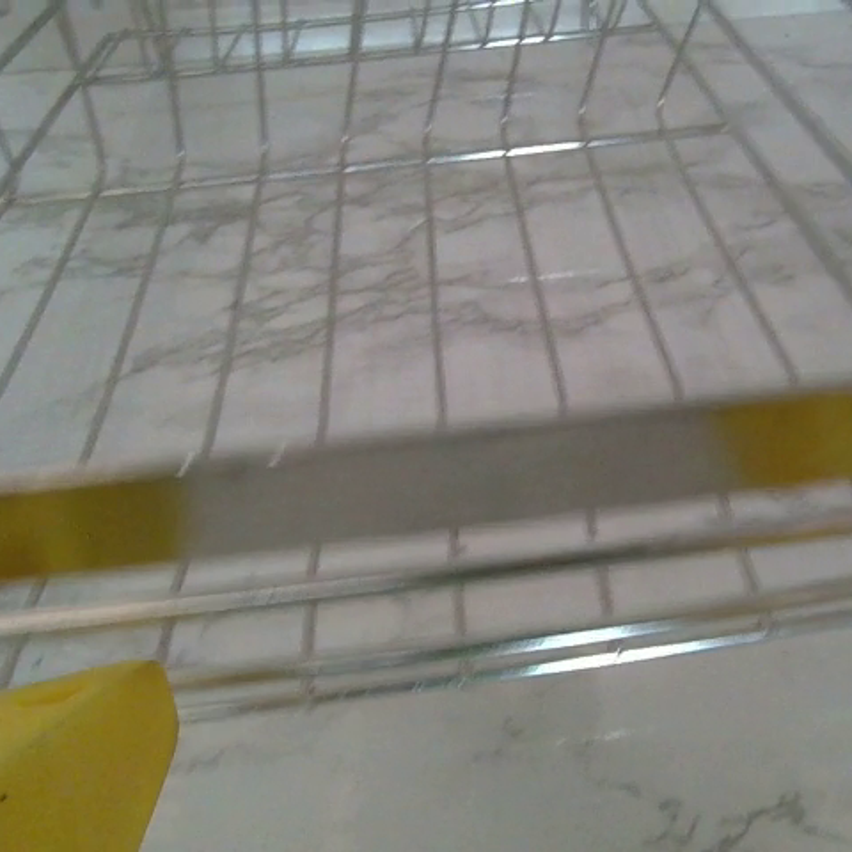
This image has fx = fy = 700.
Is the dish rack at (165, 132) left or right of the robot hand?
left
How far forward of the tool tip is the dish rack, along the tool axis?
11.9 inches
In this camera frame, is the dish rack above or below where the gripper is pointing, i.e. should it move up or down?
up
